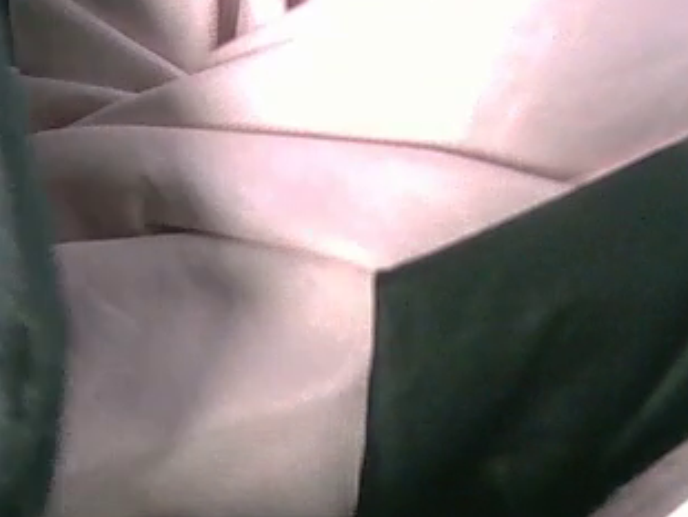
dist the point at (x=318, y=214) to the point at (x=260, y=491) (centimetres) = 3.0
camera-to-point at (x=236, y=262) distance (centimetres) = 9.3
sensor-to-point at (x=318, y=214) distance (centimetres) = 9.3
